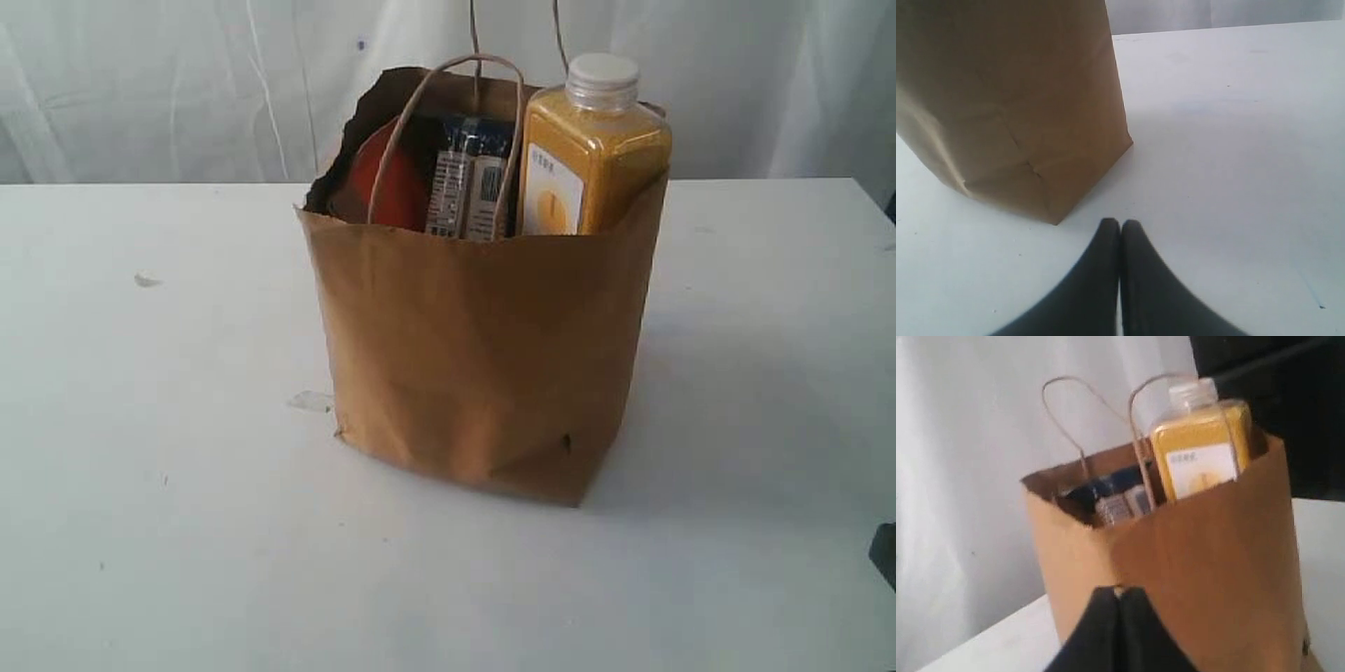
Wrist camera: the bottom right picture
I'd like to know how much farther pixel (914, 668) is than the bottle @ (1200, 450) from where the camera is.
38.7 cm
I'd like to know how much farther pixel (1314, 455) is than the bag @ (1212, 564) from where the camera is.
233.9 cm
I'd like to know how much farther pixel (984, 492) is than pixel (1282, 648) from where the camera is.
40.8 cm
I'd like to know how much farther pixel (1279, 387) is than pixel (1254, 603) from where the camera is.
226.8 cm
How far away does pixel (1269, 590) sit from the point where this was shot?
39.4 cm
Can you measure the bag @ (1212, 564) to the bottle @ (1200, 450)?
10.2 cm
